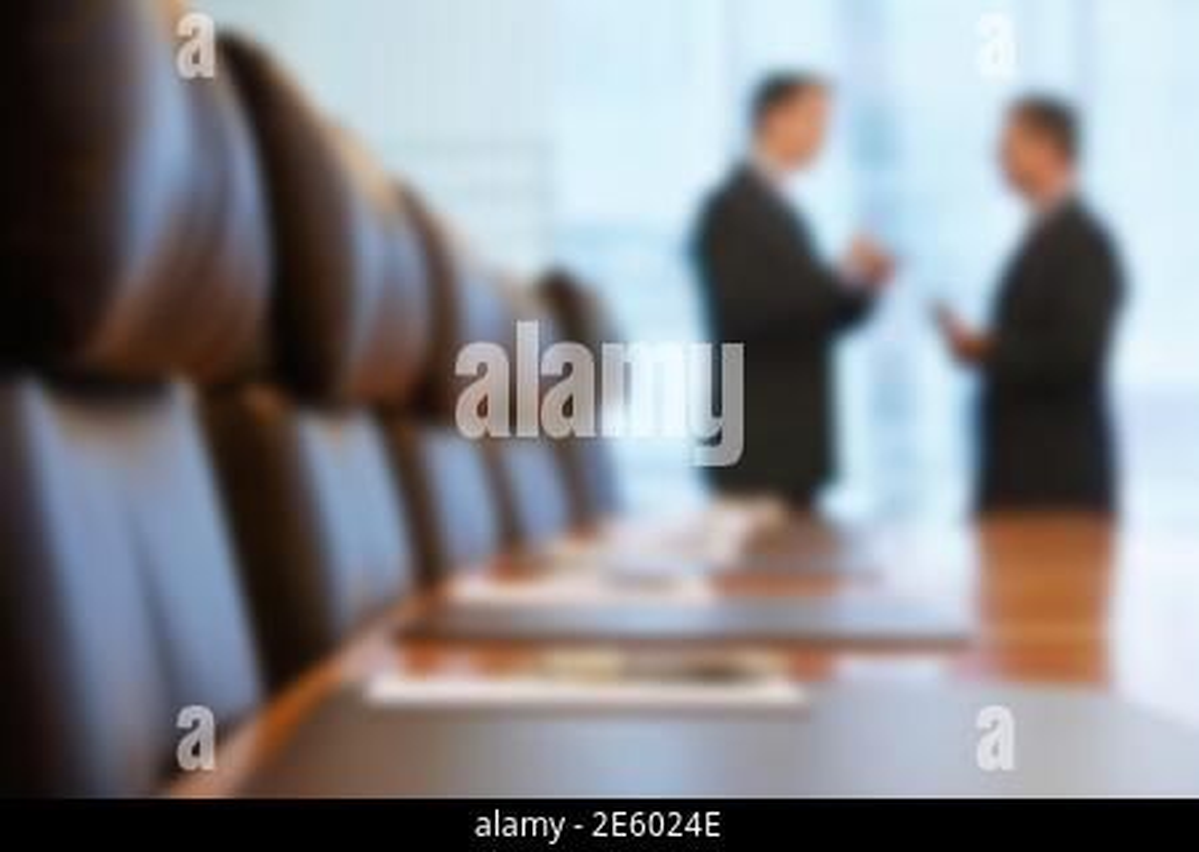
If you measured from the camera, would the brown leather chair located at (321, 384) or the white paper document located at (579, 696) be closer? It's the white paper document.
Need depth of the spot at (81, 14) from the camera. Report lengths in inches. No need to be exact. About 76 in.
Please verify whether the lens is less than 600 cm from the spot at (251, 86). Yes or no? yes
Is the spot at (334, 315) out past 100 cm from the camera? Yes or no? yes
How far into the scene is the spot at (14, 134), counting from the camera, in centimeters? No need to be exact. The spot at (14, 134) sits about 192 cm away.
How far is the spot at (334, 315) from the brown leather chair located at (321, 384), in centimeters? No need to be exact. The distance is about 15 cm.
